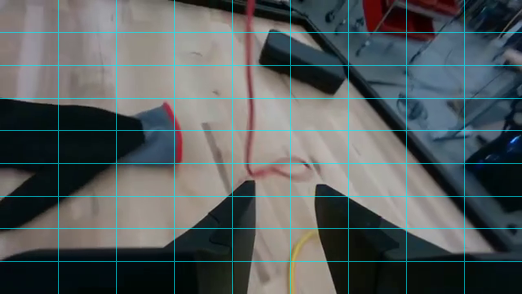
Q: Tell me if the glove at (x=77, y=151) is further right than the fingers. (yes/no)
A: no
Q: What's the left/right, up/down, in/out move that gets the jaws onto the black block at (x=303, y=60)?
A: right by 6.1 cm, then up by 3.8 cm, then forward by 39.1 cm
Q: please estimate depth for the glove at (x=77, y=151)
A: about 23.4 cm
